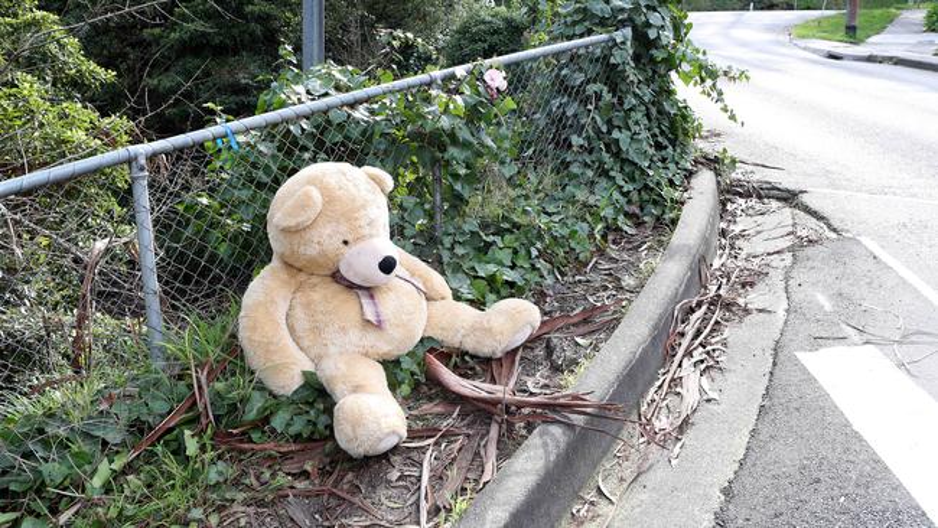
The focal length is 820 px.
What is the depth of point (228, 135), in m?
3.074
